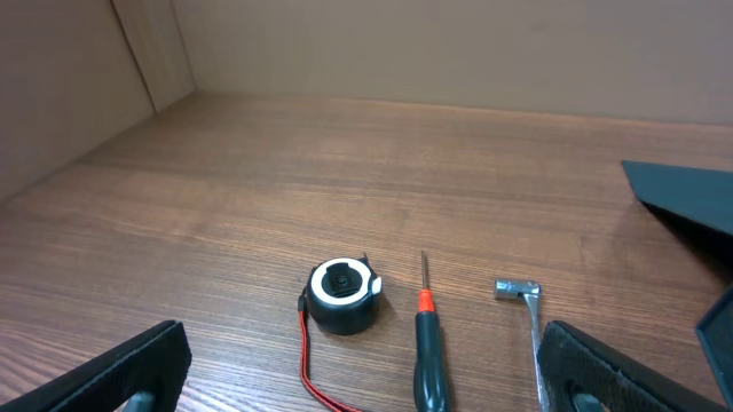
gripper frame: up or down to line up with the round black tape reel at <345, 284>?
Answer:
You'd move down.
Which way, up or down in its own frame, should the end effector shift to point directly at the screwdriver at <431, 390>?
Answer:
It's down.
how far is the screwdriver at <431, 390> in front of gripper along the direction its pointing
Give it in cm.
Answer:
7.9 cm in the pointing direction.
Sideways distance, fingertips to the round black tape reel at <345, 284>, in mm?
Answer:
About 16 mm left.
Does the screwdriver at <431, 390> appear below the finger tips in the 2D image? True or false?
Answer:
True.
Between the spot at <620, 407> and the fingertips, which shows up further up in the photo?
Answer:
The fingertips are further up in the photo.
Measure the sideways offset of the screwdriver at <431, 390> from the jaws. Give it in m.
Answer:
That's 0.038 m right.
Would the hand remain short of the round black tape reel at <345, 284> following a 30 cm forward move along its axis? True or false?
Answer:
False.
